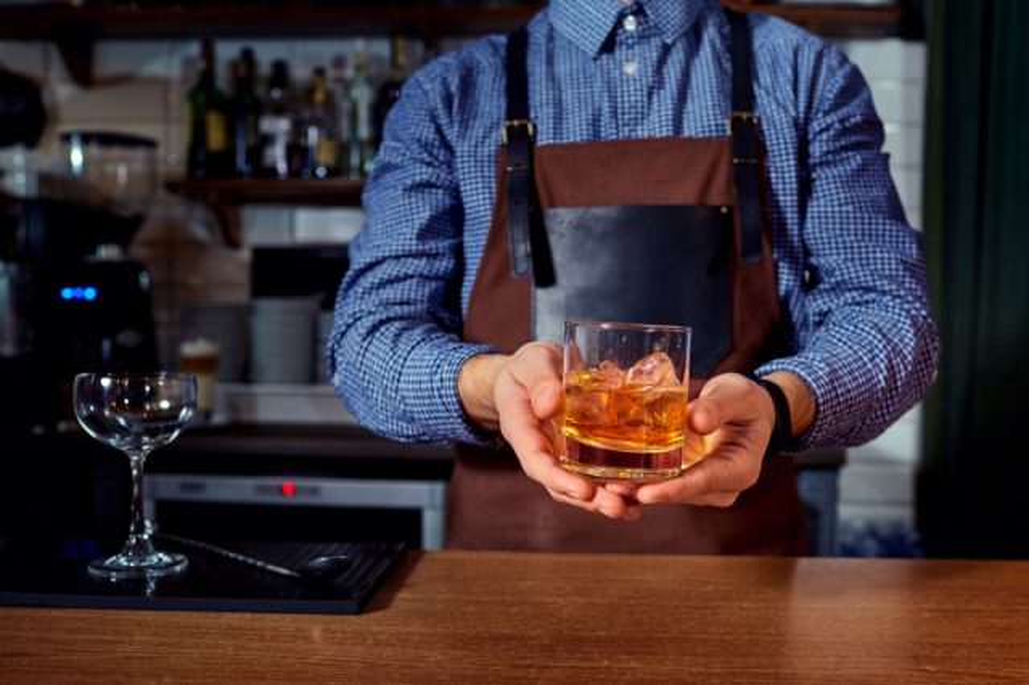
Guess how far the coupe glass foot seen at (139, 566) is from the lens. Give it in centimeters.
144.1 centimeters
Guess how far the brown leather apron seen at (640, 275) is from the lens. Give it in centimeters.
167.4 centimeters
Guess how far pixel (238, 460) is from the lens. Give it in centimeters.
246.0 centimeters
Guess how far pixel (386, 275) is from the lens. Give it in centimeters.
169.1 centimeters
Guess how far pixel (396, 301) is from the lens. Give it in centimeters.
168.7 centimeters
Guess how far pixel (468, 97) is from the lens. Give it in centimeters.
177.0 centimeters
